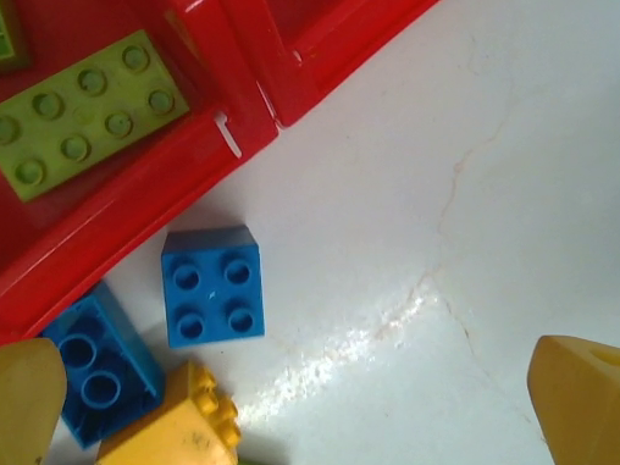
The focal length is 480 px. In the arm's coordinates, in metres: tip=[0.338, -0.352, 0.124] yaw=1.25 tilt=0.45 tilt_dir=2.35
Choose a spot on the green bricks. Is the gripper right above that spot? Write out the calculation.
Green bricks: at (81, 112)
Where the gripper would land: (252, 281)
Offset right in the image ≈ -0.053 m
Offset up in the image ≈ 0.056 m
Image right, in the arm's axes = (cos(yaw), sin(yaw)) = (cos(1.25), sin(1.25)) = (0.315, 0.949)
Image up, in the arm's axes = (-sin(yaw), cos(yaw)) = (-0.949, 0.315)
Move = offset right × image right + offset up × image up = -0.053 × (0.315, 0.949) + 0.056 × (-0.949, 0.315) = (-0.070, -0.033) m
Target = tip + move = (0.338, -0.352) + (-0.070, -0.033) = (0.268, -0.385) m
Distance to move = √((-0.070)² + (-0.033)²) = 0.077 m
Lined up (within 0.02 m)? 0.077 ≥ 0.02, so no
